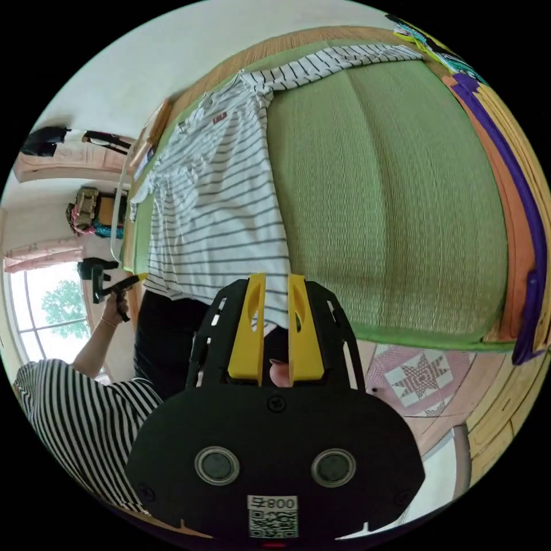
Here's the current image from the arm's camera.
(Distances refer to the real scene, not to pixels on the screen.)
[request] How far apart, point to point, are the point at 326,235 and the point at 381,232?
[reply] Estimated: 68 millimeters.
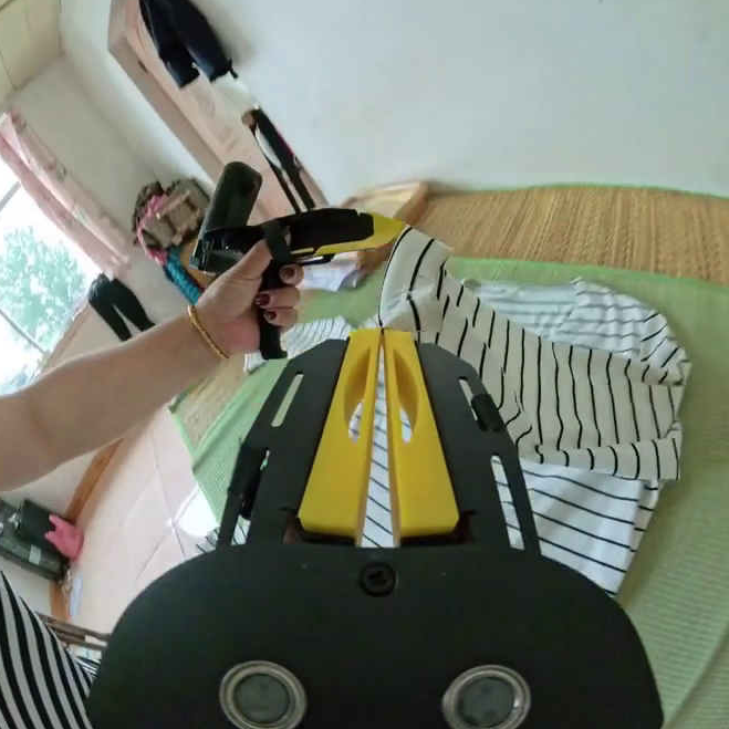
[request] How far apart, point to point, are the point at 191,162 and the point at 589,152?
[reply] Estimated: 2411 millimeters.
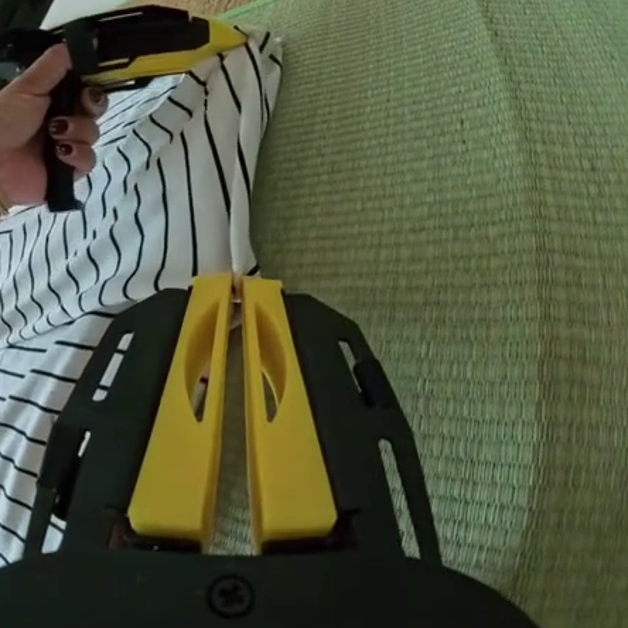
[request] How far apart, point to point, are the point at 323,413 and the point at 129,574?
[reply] Estimated: 47 millimeters.
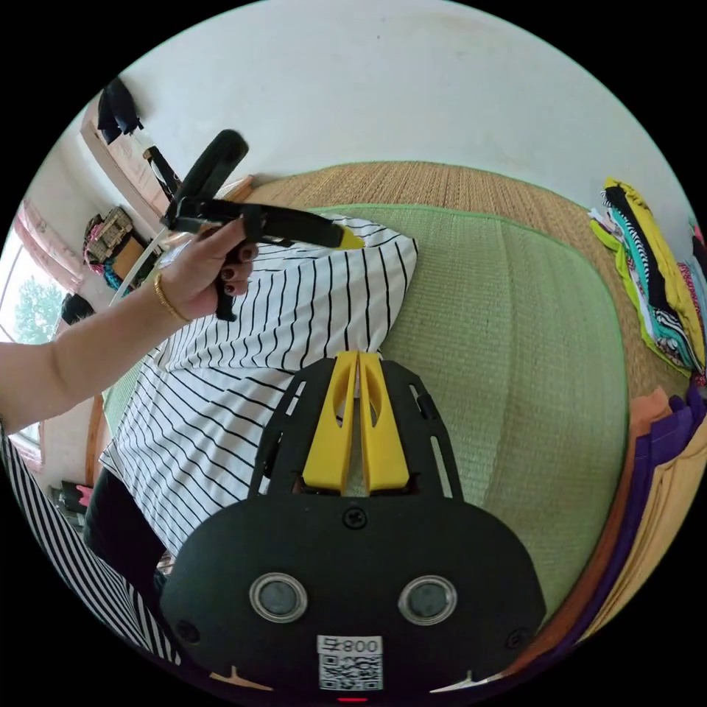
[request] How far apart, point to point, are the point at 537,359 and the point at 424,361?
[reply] Estimated: 143 millimeters.
